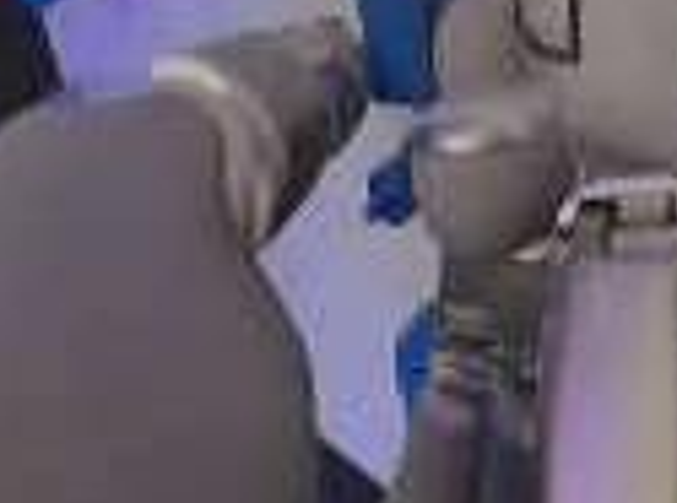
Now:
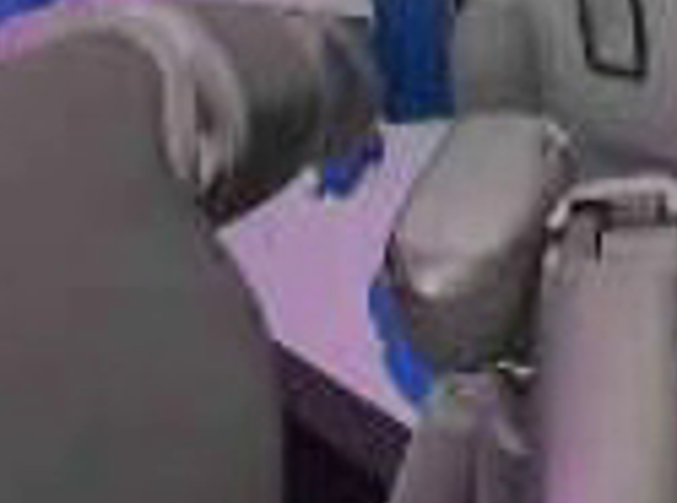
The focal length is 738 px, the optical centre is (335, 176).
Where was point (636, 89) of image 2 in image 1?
out of view
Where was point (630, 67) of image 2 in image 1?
out of view
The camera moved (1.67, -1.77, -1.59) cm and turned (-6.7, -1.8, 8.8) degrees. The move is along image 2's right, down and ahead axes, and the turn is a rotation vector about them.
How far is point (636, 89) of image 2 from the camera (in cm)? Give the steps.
In image 1: out of view, so can't triangulate
Estimated depth ≈ 11.9 cm
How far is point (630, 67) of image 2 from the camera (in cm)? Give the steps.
In image 1: out of view, so can't triangulate
Estimated depth ≈ 11.8 cm
